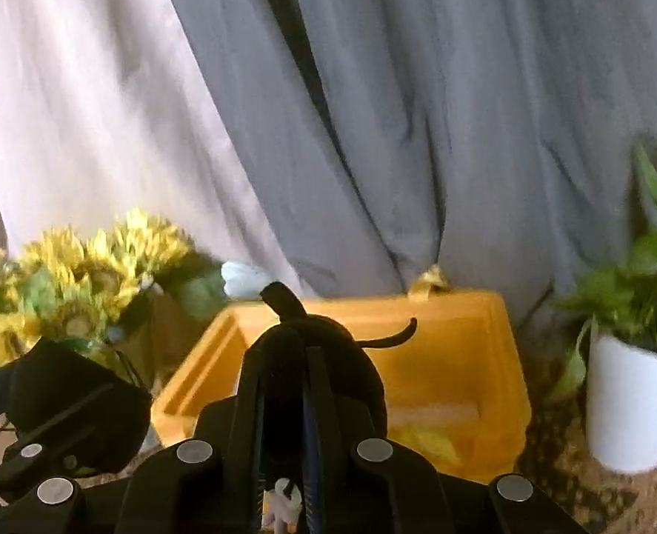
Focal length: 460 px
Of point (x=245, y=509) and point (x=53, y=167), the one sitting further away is point (x=53, y=167).
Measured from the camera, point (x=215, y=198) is 512mm away.
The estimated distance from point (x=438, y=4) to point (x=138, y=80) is 322mm.
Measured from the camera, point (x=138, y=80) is 439mm away.
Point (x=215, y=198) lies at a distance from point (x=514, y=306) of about 353mm.
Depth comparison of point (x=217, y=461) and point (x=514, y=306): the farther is point (x=514, y=306).
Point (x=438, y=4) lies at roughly 321mm from the camera.
